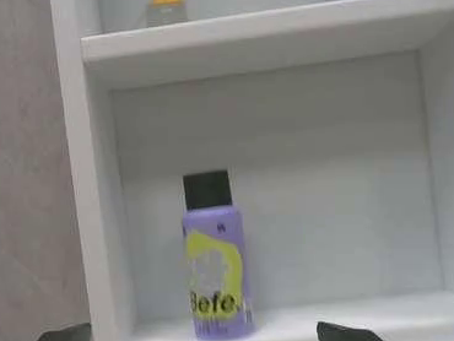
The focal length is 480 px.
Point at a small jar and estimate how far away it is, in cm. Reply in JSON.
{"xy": [167, 10], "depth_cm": 38.2}
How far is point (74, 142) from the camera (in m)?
0.33
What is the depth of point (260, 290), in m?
0.42
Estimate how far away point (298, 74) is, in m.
0.41
